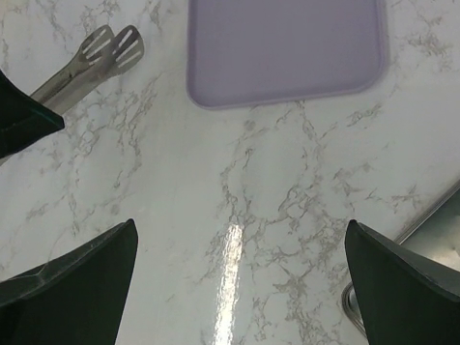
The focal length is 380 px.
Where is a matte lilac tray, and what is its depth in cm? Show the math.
Location: (287, 20)
Edge pixels: (188, 27), (383, 27)
Size in pixels = 383 − 188 = 195 px
Physical size ≈ 23.0 cm
Depth = focal length × physical size ÷ size in pixels = 380 × 23.0 ÷ 195 = 44.8 cm
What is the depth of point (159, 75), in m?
0.476
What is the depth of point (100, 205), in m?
0.469
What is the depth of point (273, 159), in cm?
41.0
